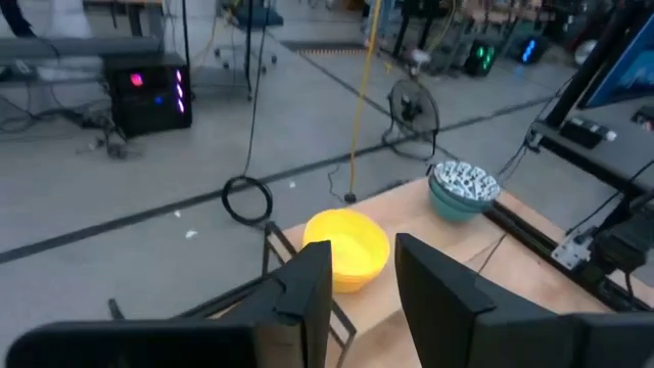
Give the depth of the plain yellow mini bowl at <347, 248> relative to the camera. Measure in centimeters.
48.5 cm
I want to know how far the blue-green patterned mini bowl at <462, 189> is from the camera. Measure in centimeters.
57.4 cm
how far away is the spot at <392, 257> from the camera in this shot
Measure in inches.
21.4 in
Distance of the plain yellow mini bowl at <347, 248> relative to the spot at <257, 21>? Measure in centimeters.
304.0 cm
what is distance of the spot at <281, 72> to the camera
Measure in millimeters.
3414 mm
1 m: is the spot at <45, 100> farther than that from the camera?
Yes
